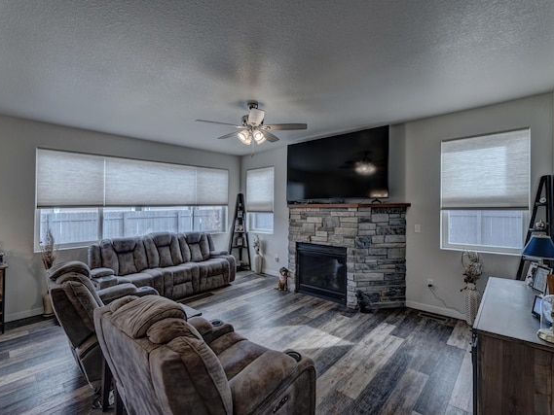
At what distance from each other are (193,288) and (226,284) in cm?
70

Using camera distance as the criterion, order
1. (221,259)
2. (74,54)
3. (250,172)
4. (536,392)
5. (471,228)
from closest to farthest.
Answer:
(536,392)
(74,54)
(471,228)
(221,259)
(250,172)

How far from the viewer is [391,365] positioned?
255 cm

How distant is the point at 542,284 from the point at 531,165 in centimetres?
160

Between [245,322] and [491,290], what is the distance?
269 centimetres

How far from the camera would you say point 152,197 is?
5.08m

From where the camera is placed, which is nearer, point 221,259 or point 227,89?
point 227,89

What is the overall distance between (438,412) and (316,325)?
5.32 feet

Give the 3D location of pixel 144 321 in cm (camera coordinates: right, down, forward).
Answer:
(-58, 50, 121)

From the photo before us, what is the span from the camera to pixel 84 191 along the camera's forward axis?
4309 millimetres

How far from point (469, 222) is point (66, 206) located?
225 inches

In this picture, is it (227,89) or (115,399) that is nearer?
(115,399)

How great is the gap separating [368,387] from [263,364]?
4.42ft

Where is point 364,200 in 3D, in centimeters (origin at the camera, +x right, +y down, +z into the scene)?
(144, -11, 443)

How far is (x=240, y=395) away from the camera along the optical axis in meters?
1.28

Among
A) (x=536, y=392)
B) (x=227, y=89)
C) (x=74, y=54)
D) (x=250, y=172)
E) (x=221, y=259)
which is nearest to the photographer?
(x=536, y=392)

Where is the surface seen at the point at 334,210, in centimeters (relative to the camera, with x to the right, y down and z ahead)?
(93, 5, 434)

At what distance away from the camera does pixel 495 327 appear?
1571mm

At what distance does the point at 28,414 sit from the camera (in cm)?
201

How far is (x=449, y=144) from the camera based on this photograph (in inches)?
142

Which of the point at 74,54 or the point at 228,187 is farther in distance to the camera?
the point at 228,187

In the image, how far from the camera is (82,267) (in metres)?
2.25

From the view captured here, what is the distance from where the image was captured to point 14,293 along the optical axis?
12.1ft
